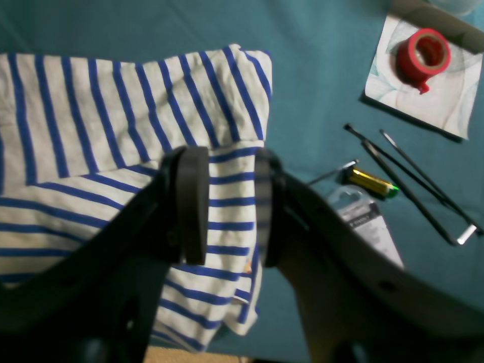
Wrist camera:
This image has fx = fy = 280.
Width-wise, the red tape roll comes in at 5.4 cm.
